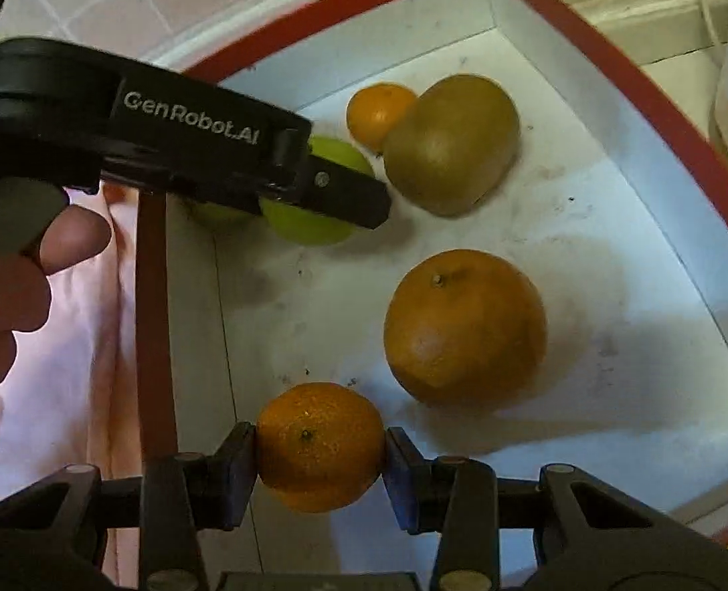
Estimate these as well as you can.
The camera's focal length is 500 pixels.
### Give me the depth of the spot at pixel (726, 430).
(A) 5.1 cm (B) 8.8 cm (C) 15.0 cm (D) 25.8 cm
(C) 15.0 cm

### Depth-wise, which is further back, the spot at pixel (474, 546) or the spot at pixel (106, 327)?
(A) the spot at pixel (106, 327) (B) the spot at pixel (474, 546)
(A) the spot at pixel (106, 327)

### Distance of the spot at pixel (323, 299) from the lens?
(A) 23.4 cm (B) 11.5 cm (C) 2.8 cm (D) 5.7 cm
(A) 23.4 cm

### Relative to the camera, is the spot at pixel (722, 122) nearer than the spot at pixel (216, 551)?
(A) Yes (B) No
(B) No

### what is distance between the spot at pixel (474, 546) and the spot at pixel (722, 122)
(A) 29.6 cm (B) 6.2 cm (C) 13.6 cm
(A) 29.6 cm

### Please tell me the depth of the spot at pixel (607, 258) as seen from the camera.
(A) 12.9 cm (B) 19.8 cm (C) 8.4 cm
(B) 19.8 cm

